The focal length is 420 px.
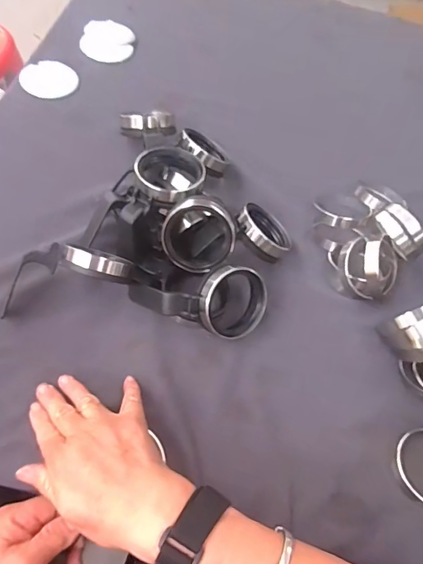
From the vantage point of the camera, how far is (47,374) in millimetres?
367

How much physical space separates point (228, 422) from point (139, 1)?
749 mm

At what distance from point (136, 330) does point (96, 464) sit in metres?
0.157

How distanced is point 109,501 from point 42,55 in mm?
625

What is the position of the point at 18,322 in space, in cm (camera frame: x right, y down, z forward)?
(-18.6, 4.0, 38.6)

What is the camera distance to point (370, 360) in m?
0.448

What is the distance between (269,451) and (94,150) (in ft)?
1.410

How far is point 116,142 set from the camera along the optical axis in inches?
23.11

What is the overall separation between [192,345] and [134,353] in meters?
0.058

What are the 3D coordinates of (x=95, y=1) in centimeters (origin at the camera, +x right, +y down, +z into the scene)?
(-19.4, -45.6, 73.7)

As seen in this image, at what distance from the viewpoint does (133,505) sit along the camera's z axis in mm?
266

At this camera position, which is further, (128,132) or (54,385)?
(128,132)

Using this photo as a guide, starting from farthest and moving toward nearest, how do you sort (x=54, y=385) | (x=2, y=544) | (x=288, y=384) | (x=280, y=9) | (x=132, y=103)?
(x=280, y=9), (x=132, y=103), (x=288, y=384), (x=54, y=385), (x=2, y=544)

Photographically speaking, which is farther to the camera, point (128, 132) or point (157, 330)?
point (128, 132)

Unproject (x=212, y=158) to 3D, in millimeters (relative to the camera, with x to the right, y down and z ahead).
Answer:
(-1, -146, 529)

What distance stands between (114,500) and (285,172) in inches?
19.89

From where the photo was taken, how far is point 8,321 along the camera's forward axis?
38.2 cm

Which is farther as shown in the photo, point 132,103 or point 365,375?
point 132,103

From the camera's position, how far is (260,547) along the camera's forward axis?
0.834 feet

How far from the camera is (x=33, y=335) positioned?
1.259 ft

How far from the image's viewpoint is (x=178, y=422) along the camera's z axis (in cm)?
36.1

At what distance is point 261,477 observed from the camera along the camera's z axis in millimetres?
354

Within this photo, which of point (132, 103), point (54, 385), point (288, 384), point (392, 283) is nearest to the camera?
point (54, 385)
